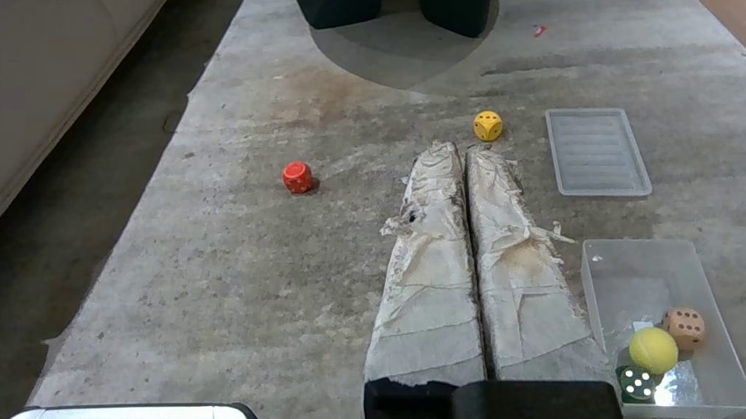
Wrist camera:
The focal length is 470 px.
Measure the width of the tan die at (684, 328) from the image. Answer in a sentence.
The tan die at (684, 328) is approximately 5.6 cm in width.
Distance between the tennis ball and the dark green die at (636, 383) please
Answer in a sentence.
The distance of the tennis ball from the dark green die at (636, 383) is about 5.8 cm.
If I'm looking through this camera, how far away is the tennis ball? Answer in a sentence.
The camera's distance to the tennis ball comes out to 68.2 cm.
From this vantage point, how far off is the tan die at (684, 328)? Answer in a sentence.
Along the camera's viewing axis, the tan die at (684, 328) is 70.3 cm out.
